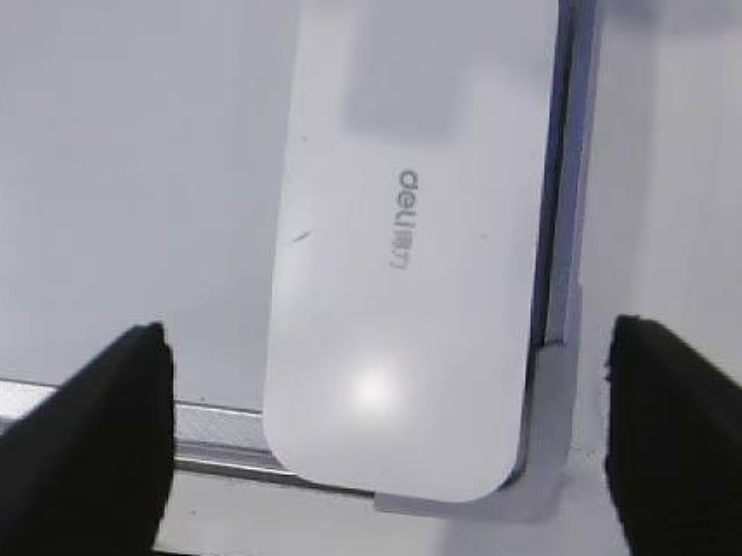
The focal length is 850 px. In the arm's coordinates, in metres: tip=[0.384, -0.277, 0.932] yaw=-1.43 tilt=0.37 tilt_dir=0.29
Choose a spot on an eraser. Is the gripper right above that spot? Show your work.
Eraser: at (408, 220)
Where the gripper would land: (400, 280)
Gap right in the image ≈ 0.002 m
Gap up in the image ≈ 0.014 m
Image right, in the arm's axes = (cos(yaw), sin(yaw)) = (cos(-1.43), sin(-1.43)) = (0.140, -0.990)
Image up, in the arm's axes = (-sin(yaw), cos(yaw)) = (0.990, 0.140)
Move = gap right × image right + gap up × image up = 0.002 × (0.140, -0.990) + 0.014 × (0.990, 0.140) = (0.014, 0.000) m
New position = tip + move = (0.384, -0.277) + (0.014, 0.000) = (0.398, -0.277) m
Distance to move = √(0.014² + 0.000²) = 0.014 m
Lined up (within 0.02 m)? 0.014 < 0.02, so yes
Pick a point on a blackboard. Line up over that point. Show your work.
Blackboard: at (78, 75)
Where the gripper would land: (400, 280)
Gap right in the image ≈ -0.092 m
Gap up in the image ≈ 0.053 m
Image right, in the arm's axes = (cos(yaw), sin(yaw)) = (cos(-1.43), sin(-1.43)) = (0.140, -0.990)
Image up, in the arm's axes = (-sin(yaw), cos(yaw)) = (0.990, 0.140)
Move = gap right × image right + gap up × image up = -0.092 × (0.140, -0.990) + 0.053 × (0.990, 0.140) = (0.040, 0.098) m
New position = tip + move = (0.384, -0.277) + (0.040, 0.098) = (0.424, -0.179) m
Distance to move = √(0.040² + 0.098²) = 0.106 m
Lined up to begin with (within 0.02 m)? 0.106 ≥ 0.02, so no
